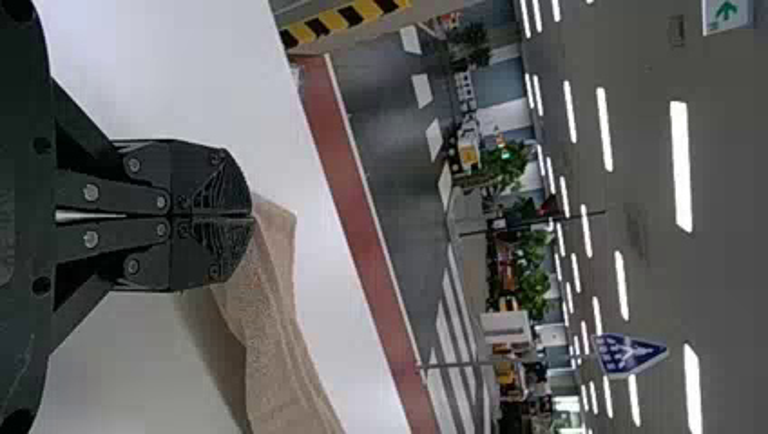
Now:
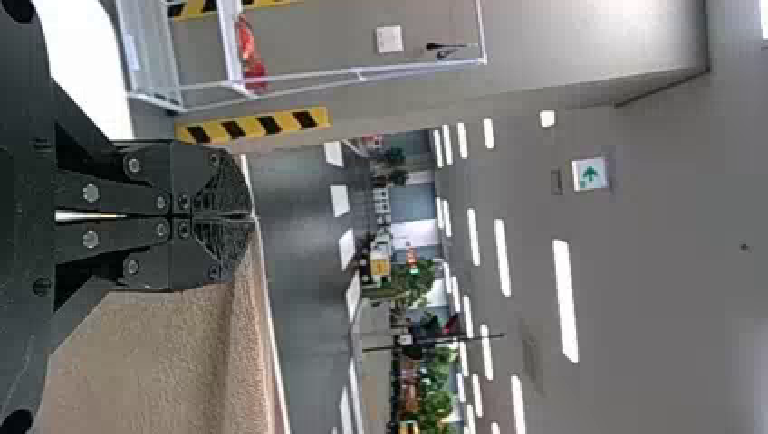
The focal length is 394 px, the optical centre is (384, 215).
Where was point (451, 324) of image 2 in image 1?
[548, 204]
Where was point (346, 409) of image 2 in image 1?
[449, 288]
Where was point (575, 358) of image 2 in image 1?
[689, 227]
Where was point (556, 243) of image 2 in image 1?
[673, 104]
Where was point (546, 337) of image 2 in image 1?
[654, 209]
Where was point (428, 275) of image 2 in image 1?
[520, 159]
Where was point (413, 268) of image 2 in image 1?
[504, 153]
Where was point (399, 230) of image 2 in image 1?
[485, 115]
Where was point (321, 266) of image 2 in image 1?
[412, 159]
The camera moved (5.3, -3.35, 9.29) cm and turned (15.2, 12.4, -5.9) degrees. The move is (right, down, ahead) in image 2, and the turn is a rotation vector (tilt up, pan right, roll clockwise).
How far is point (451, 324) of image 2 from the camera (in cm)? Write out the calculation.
Match in image 1: (548, 204)
Lens distortion: small
With the camera's turn undone = (548, 204) rotated by (-15.2, -12.4, 5.9) degrees = (453, 320)
Parallax in y = 320 − 324 = -4 px, too small to triangulate
Depth ≈ 680.9 cm
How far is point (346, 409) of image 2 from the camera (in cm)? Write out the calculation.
Match in image 1: (449, 288)
Lens distortion: small
With the camera's turn undone = (449, 288) rotated by (-15.2, -12.4, 5.9) degrees = (351, 406)
Parallax in x = 351 − 346 = 5 px, too small to triangulate
Depth ≈ 523.5 cm
